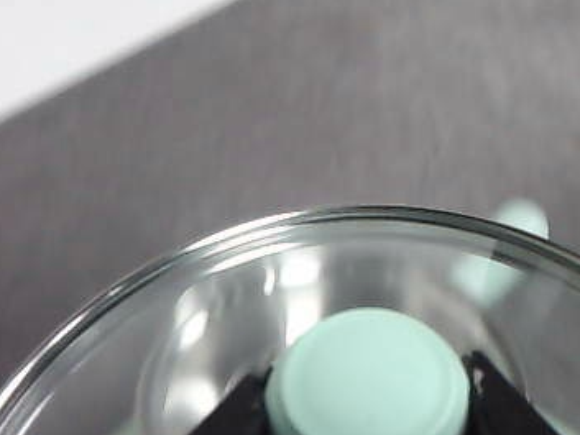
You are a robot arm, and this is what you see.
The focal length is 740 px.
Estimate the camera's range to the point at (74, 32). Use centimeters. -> 63.4 centimeters
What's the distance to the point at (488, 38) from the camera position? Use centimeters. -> 70.4 centimeters
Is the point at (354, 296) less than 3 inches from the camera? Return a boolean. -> false
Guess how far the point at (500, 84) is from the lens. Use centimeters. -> 65.5 centimeters
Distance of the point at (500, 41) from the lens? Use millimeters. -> 702 millimeters
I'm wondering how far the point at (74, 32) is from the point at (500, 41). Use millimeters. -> 384 millimeters
